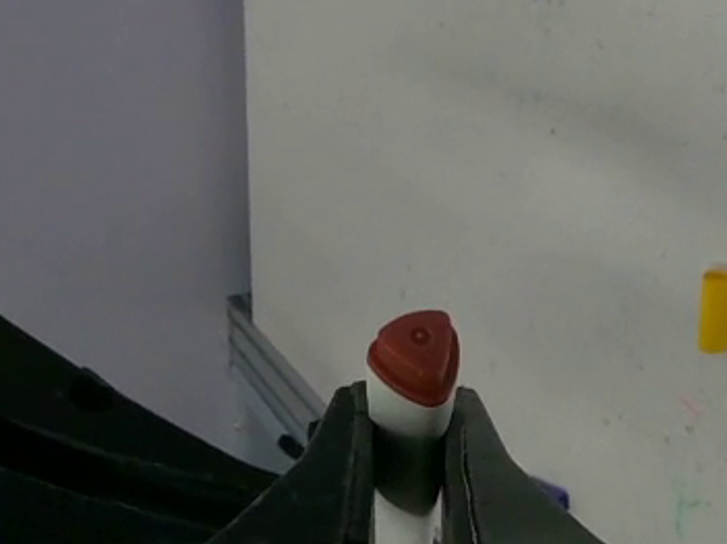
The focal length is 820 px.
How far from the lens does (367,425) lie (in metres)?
0.123

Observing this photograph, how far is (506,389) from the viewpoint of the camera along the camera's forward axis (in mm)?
454

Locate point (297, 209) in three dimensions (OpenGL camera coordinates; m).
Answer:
(-0.053, 0.051, -0.668)

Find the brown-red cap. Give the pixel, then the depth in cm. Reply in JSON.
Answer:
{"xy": [415, 352], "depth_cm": 11.8}

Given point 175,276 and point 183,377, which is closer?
point 175,276

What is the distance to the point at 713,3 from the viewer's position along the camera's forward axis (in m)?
0.287

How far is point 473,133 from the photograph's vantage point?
0.434m

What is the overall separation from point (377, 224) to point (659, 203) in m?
0.249

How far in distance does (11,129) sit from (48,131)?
0.028 meters

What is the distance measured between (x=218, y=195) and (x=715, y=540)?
0.546 m

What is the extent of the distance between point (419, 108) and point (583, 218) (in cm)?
14.6

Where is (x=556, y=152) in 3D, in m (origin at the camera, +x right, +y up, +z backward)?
(0.091, 0.057, -0.378)

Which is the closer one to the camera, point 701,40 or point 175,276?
point 701,40

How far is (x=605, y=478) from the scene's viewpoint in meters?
0.392

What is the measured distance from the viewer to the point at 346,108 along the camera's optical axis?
0.557 metres

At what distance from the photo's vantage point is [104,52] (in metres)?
0.664

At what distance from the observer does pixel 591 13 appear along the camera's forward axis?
34.2 cm

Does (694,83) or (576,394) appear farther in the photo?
(576,394)
